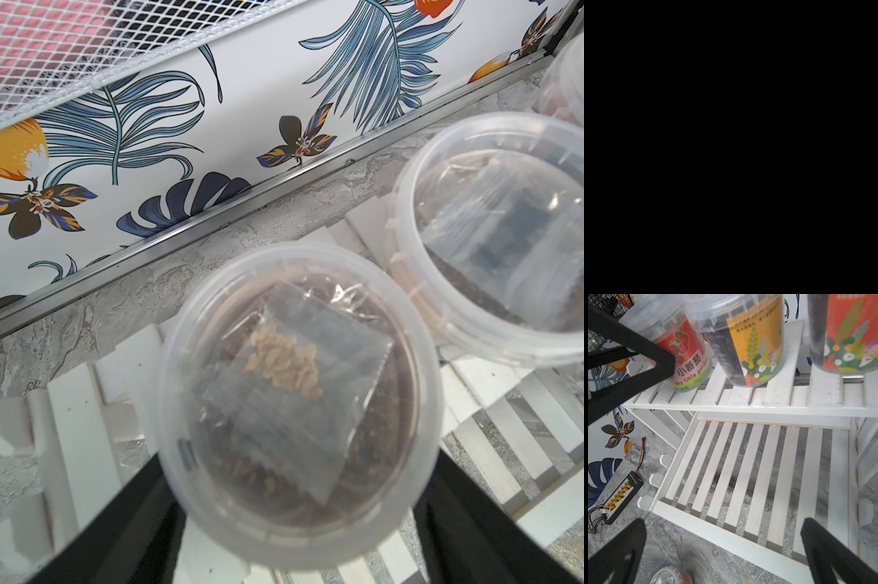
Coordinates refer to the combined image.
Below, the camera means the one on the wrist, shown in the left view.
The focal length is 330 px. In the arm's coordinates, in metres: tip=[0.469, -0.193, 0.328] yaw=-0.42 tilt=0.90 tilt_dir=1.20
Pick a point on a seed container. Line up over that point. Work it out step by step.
Seed container: at (298, 399)
Going straight down, the gripper lands at: (317, 441)
Gap right in the image ≈ 0.001 m
Gap up in the image ≈ 0.013 m
Image right, in the arm's axes = (cos(yaw), sin(yaw)) = (cos(-0.42), sin(-0.42)) = (0.913, -0.408)
Image up, in the arm's axes = (-sin(yaw), cos(yaw)) = (0.408, 0.913)
Move = gap right × image right + gap up × image up = 0.001 × (0.913, -0.408) + 0.013 × (0.408, 0.913) = (0.006, 0.011) m
New position = tip + move = (0.469, -0.193) + (0.006, 0.011) = (0.475, -0.182) m
Length of the move = √(0.006² + 0.011²) = 0.013 m
Already lined up (within 0.02 m)? 0.013 < 0.02, so yes
